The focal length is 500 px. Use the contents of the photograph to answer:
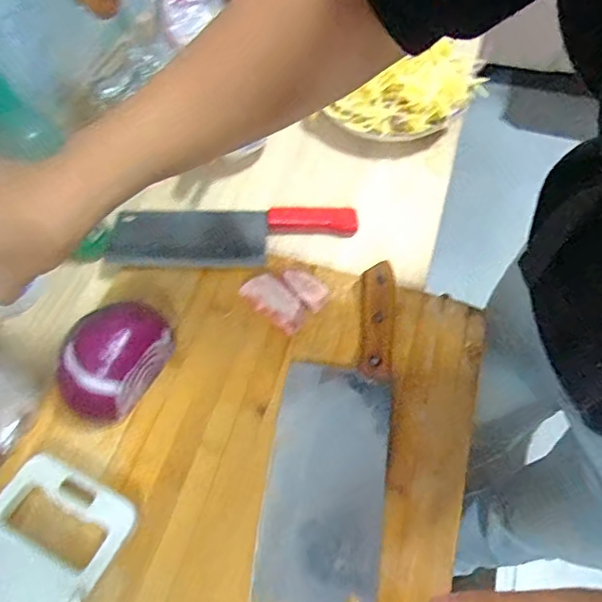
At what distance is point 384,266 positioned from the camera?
48.0 centimetres

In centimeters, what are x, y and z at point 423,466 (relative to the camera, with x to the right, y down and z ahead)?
(10.0, 13.5, 40.8)

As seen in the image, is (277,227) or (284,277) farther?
(277,227)

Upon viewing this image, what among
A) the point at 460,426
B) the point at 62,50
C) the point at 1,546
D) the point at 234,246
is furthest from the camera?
the point at 62,50

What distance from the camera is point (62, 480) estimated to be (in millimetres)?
384

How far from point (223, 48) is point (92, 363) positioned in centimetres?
26.0

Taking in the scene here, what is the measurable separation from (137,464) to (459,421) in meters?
0.272

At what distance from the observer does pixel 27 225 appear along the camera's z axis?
25.4 centimetres

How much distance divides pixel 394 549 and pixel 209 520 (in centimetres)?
14.3

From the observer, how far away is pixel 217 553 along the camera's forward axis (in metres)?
0.374

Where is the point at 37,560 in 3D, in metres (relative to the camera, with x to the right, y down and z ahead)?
(-0.186, 0.183, 0.347)

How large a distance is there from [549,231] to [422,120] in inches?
10.65

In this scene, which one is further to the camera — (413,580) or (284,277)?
(284,277)

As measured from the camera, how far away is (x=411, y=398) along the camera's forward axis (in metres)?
0.434

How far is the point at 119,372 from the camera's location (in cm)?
39.4

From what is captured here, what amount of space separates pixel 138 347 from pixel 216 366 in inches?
2.98

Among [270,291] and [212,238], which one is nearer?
[270,291]

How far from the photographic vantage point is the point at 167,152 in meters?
0.262

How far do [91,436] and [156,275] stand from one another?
0.544ft

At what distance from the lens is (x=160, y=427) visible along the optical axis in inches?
16.55

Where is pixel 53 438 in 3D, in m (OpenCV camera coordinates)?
(-0.212, 0.118, 0.419)

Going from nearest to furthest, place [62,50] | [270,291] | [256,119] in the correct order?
[256,119] < [270,291] < [62,50]

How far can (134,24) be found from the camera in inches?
27.33
